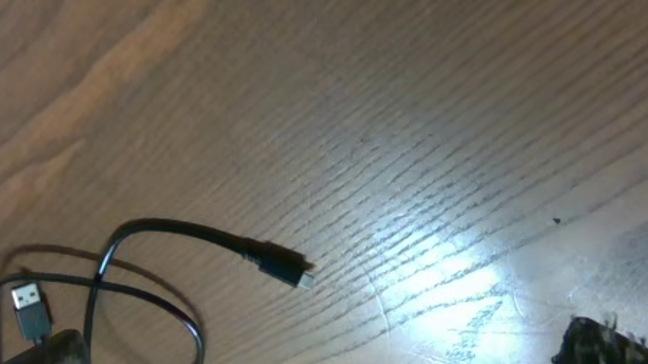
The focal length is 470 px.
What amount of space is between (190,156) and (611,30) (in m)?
0.18

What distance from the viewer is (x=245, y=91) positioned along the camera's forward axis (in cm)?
20.4

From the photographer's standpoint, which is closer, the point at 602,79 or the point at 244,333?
the point at 602,79

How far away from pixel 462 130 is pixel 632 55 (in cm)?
6.5

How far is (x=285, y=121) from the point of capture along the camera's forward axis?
0.674ft

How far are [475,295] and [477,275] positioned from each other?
1.1 cm

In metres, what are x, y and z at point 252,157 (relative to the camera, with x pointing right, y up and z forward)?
(-0.032, 0.011, 0.213)

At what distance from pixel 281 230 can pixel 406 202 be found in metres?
0.06

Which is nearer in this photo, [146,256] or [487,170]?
[487,170]

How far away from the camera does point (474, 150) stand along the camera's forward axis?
198mm

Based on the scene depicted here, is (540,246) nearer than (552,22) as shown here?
No

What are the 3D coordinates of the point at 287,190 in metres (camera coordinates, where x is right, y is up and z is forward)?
(-0.017, -0.004, 0.216)

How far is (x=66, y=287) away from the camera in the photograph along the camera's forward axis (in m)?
0.25

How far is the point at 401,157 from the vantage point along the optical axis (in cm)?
20.3

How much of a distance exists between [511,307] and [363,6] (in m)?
0.15

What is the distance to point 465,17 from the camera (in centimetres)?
18.2

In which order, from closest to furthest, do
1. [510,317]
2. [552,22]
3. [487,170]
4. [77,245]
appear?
1. [552,22]
2. [487,170]
3. [510,317]
4. [77,245]

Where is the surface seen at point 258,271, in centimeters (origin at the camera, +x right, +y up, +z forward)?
(-3.3, -4.5, 23.2)

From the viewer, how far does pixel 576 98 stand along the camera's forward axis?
0.18 meters

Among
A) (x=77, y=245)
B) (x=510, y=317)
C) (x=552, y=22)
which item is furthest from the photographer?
(x=77, y=245)

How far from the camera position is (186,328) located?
251 millimetres

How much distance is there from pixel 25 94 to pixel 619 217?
0.27 metres

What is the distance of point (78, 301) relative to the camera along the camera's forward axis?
256mm
